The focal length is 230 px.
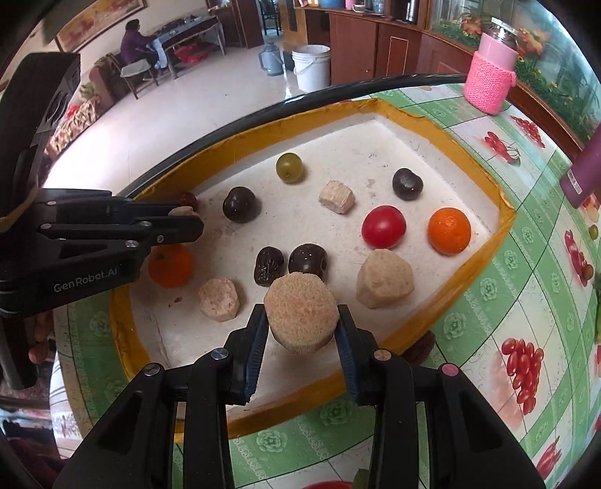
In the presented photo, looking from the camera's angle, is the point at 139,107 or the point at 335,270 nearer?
the point at 335,270

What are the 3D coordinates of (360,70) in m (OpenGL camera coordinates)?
(0.387, 1.124, -1.077)

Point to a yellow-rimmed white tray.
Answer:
(500, 218)

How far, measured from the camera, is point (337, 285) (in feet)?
0.509

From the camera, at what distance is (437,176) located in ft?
0.611

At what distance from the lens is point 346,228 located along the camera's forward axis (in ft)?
0.565

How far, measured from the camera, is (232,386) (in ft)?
0.214

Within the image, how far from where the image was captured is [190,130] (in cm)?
150.1

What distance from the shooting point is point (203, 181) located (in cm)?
19.0

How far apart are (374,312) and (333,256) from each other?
0.162 ft

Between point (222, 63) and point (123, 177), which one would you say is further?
point (222, 63)

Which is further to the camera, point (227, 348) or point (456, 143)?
point (456, 143)

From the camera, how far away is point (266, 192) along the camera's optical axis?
0.193 metres

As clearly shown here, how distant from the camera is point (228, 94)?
1694 mm

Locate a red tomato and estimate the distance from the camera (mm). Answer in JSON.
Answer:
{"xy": [383, 227], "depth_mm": 144}

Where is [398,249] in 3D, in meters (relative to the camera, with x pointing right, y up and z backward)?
(0.074, 0.001, -0.161)

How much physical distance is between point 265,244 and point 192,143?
16.6cm

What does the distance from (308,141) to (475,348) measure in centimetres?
23.8

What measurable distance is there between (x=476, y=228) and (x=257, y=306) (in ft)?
0.628
